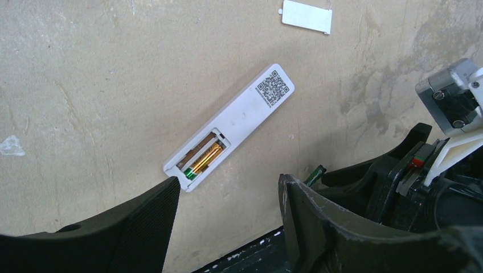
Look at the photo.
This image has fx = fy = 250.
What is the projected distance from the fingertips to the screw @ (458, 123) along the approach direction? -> 2.3 cm
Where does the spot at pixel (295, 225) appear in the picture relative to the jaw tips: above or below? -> Below
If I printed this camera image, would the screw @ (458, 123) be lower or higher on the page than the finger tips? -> Higher
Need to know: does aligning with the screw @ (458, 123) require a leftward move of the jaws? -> No
